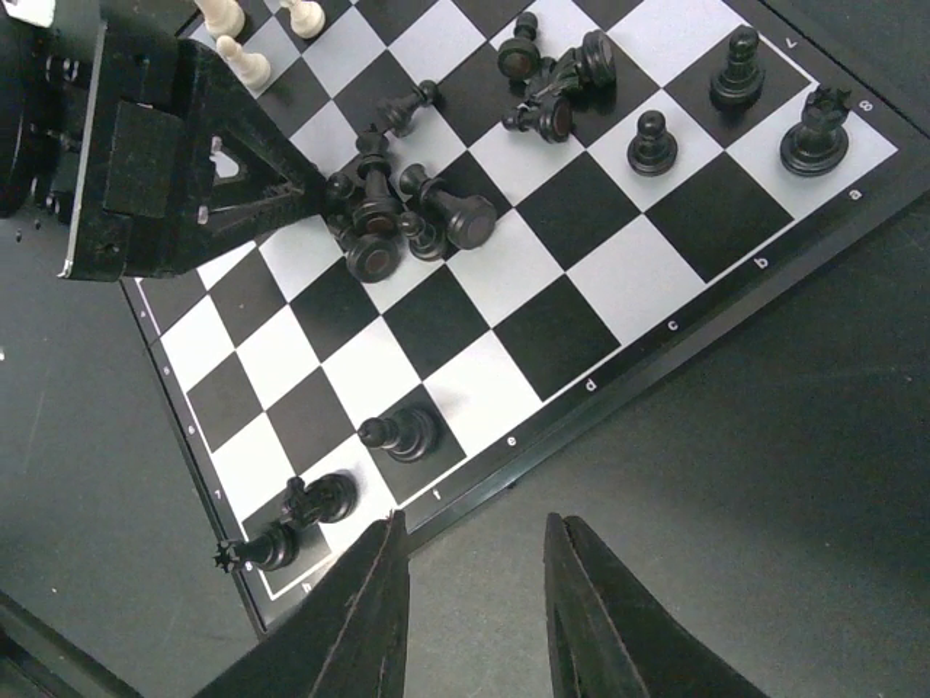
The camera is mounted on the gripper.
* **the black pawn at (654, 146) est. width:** 1.5 cm
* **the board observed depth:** 18.6 cm
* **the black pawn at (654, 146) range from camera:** 17.5 cm
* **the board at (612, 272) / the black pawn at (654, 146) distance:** 4.1 cm
